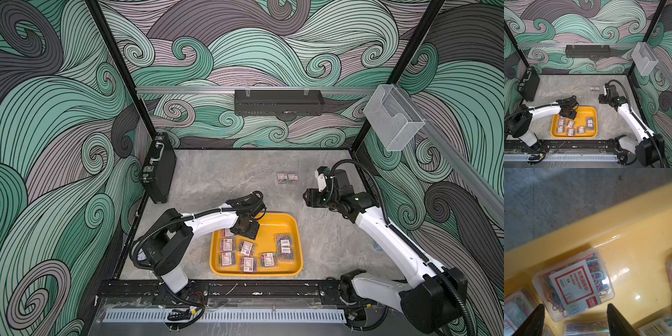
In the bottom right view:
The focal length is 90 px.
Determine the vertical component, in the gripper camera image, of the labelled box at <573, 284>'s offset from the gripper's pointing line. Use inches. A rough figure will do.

Up: 1 inch

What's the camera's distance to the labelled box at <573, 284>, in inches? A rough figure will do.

4 inches

